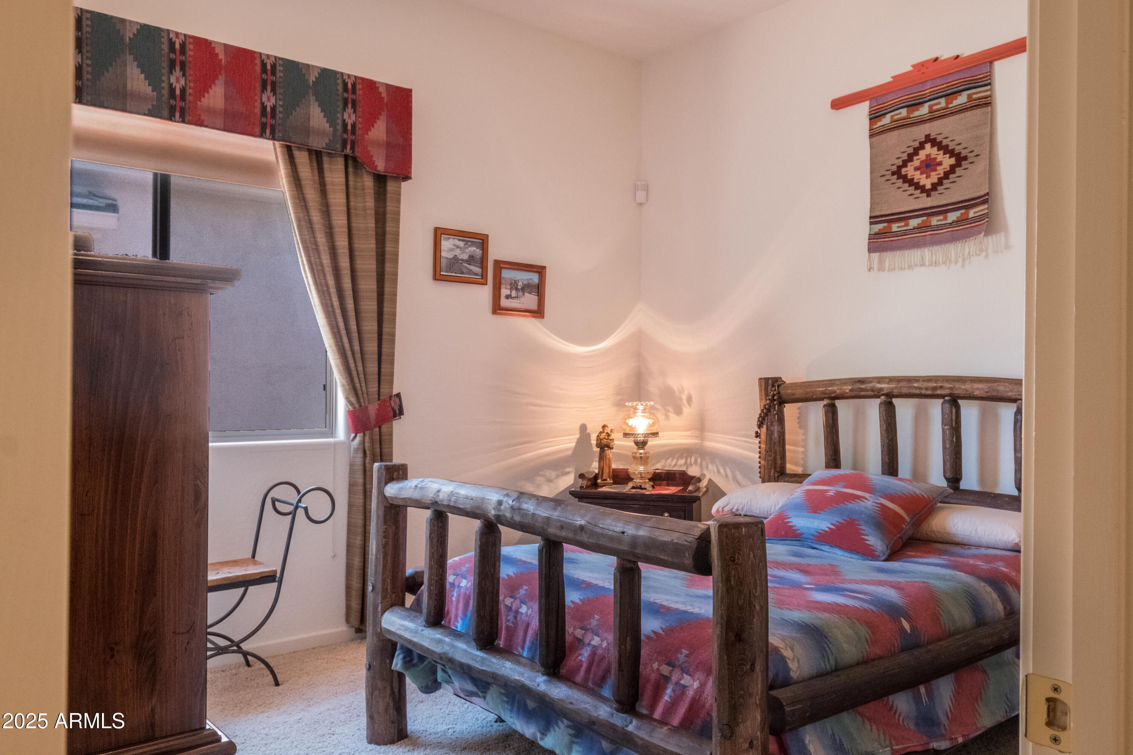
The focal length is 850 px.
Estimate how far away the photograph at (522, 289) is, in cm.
438.6
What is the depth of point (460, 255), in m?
4.160
